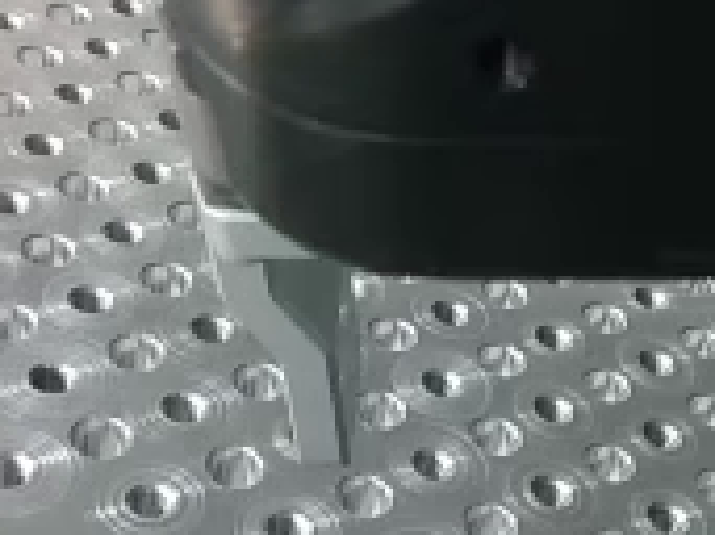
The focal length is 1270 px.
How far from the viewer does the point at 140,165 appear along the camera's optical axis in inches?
9.87

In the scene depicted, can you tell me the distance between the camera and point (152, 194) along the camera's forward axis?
24.4 centimetres

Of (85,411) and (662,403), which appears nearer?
(85,411)

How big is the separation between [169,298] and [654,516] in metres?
0.089

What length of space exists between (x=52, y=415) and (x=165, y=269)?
41 mm

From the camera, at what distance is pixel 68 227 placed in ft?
0.756

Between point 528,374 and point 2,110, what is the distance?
11.5 cm

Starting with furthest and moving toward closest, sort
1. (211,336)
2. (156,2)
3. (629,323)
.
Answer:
(156,2) > (629,323) > (211,336)

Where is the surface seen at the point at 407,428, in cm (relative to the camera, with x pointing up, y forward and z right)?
(-2.6, 20.7, 0.8)

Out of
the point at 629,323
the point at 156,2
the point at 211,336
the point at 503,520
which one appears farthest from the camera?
the point at 156,2

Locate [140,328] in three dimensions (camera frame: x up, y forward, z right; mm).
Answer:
(-10, 213, -36)

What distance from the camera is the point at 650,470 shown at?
21.0cm

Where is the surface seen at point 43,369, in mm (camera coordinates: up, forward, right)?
(-16, 203, -48)

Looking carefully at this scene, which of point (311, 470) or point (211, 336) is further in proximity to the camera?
point (211, 336)

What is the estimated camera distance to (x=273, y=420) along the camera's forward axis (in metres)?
0.202

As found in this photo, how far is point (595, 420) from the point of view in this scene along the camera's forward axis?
217 mm

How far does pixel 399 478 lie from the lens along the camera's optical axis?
197 millimetres

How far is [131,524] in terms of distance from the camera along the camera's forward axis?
0.593 ft

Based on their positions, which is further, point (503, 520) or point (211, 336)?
point (211, 336)

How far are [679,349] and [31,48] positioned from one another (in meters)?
0.146

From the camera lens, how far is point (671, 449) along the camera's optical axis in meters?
0.215

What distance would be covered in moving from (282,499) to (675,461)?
0.070 metres

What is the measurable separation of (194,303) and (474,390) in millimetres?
50
